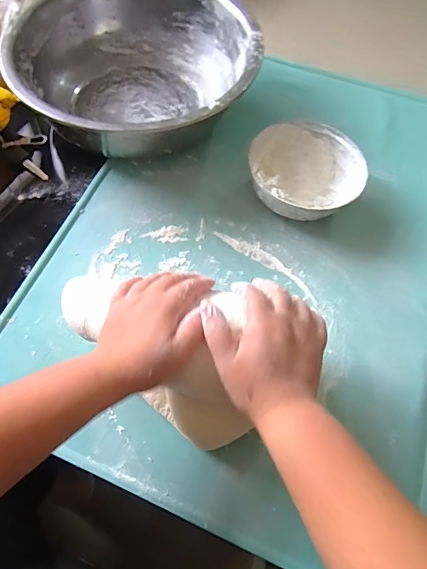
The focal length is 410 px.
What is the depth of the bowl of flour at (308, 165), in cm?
53.4
